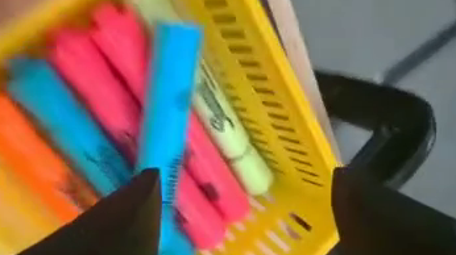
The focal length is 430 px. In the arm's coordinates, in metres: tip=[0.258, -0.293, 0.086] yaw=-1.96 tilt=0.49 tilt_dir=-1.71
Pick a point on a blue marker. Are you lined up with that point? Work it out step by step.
Blue marker: pixel (169, 128)
Spot straight below the gripper: (161, 125)
Gap right in the picture ≈ 0.003 m
Gap up in the picture ≈ -0.002 m
Picture right, in the arm's axes = (cos(yaw), sin(yaw)) = (cos(-1.96), sin(-1.96)) = (-0.379, -0.925)
Picture up, in the arm's axes = (-sin(yaw), cos(yaw)) = (0.925, -0.379)
Move = gap right · picture right + gap up · picture up = 0.003 · (-0.379, -0.925) + (-0.002) · (0.925, -0.379) = (-0.003, -0.002) m
Goal = tip + move = (0.258, -0.293) + (-0.003, -0.002) = (0.255, -0.295) m
Distance to move = √((-0.003)² + (-0.002)²) = 0.004 m
Lined up (within 0.02 m)? 0.004 < 0.02, so yes
